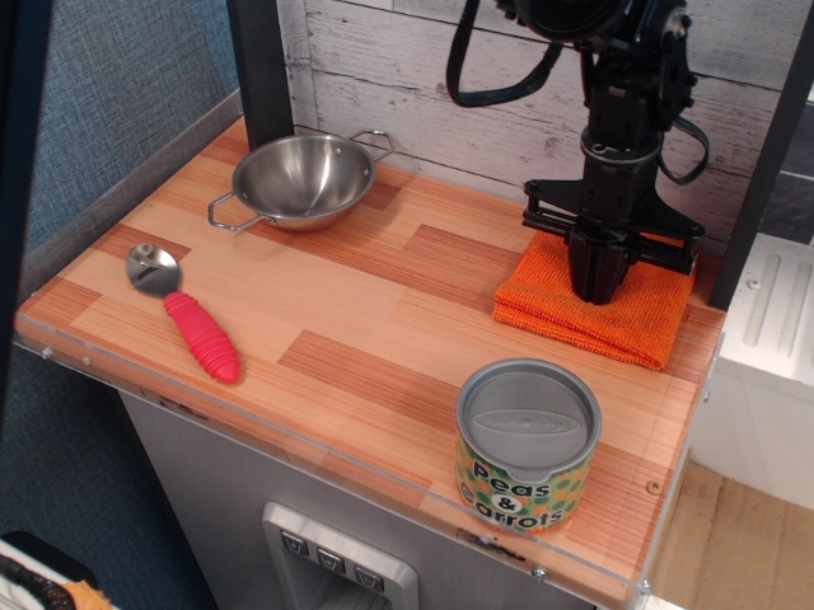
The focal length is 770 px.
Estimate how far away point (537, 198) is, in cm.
46.0
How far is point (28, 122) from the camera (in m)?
0.151
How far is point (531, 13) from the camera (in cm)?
30.2
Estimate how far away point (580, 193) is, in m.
0.447
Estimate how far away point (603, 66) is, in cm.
39.9
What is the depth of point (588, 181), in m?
0.420
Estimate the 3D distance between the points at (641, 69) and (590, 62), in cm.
2.6
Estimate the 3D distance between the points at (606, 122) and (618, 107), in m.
0.012
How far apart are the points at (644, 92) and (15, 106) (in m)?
0.300
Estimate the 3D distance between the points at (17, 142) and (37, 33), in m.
0.021
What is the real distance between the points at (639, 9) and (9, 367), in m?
0.280
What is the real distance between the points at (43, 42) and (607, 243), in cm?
35.6
